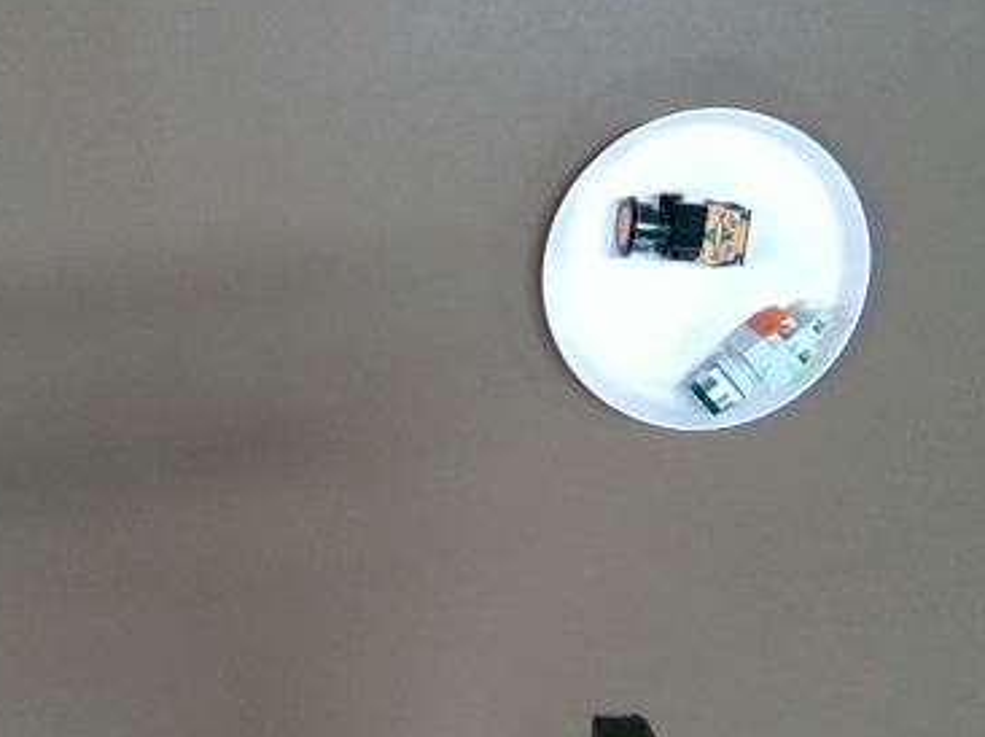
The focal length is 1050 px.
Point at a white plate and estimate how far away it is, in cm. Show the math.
Pixel: (636, 321)
Edge pixels: (589, 387), (825, 151)
Apparent size = sqrt((825 - 589)**2 + (387 - 151)**2) = 334 px
Physical size ~ 18.4 cm
Depth = focal length * physical size / apparent size = 1050 * 18.4 / 334 = 57.8 cm
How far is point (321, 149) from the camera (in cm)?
59.9
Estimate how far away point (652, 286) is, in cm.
60.7
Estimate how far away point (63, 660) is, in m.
0.683
